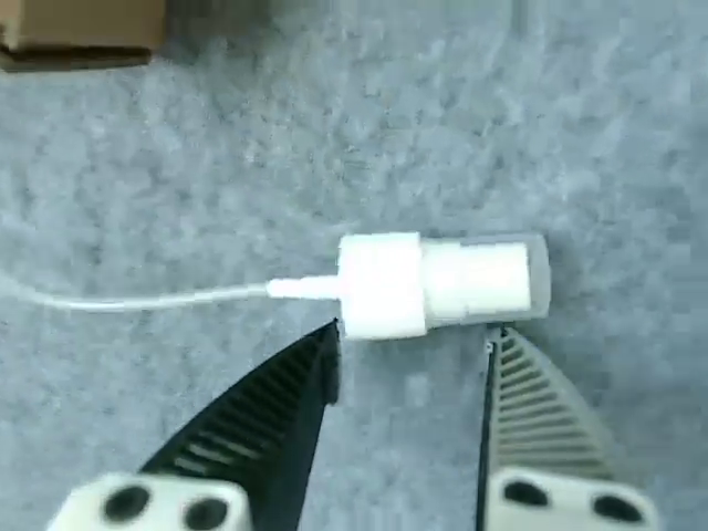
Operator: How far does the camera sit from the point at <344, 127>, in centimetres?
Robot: 10.8 centimetres
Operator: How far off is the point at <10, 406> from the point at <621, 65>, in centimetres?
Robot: 19.7 centimetres
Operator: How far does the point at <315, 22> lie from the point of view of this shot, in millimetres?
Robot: 101 millimetres
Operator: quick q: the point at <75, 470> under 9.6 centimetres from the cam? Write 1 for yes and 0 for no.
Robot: 0
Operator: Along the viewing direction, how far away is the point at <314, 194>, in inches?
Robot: 4.5 inches
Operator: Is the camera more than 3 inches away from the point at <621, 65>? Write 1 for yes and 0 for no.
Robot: 1
